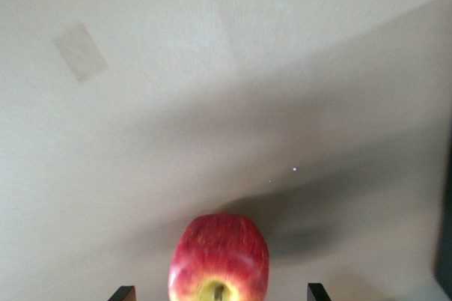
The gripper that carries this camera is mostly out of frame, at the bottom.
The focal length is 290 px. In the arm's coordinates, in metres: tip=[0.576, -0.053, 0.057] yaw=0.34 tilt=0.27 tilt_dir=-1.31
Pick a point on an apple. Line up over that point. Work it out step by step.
Apple: at (220, 262)
Going straight down, the gripper lands at: (224, 282)
Error right in the picture ≈ -0.002 m
Error up in the picture ≈ 0.012 m
Picture right, in the arm's axes = (cos(yaw), sin(yaw)) = (cos(0.34), sin(0.34)) = (0.943, 0.333)
Picture up, in the arm's axes = (-sin(yaw), cos(yaw)) = (-0.333, 0.943)
Move = error right × picture right + error up × picture up = -0.002 × (0.943, 0.333) + 0.012 × (-0.333, 0.943) = (-0.006, 0.011) m
Target = tip + move = (0.576, -0.053) + (-0.006, 0.011) = (0.570, -0.042) m
Length of the move = √((-0.006)² + 0.011²) = 0.013 m
Lined up before moving (within 0.02 m)? 0.013 < 0.02, so yes
